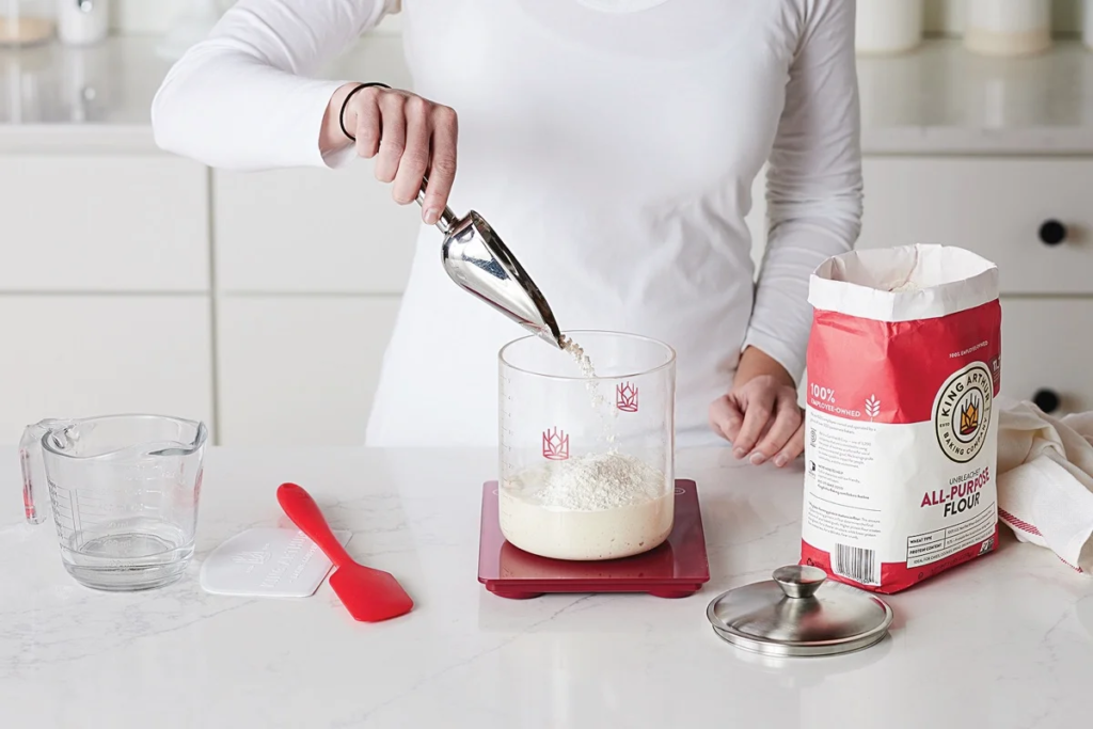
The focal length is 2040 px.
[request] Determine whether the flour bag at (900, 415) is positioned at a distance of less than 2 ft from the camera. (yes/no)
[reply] no
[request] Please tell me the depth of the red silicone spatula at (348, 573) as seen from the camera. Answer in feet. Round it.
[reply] 5 ft
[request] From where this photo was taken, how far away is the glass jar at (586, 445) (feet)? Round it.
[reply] 5 ft
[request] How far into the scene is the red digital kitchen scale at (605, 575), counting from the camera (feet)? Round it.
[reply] 5 ft
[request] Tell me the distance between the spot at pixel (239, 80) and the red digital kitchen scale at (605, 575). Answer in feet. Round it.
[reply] 2 ft
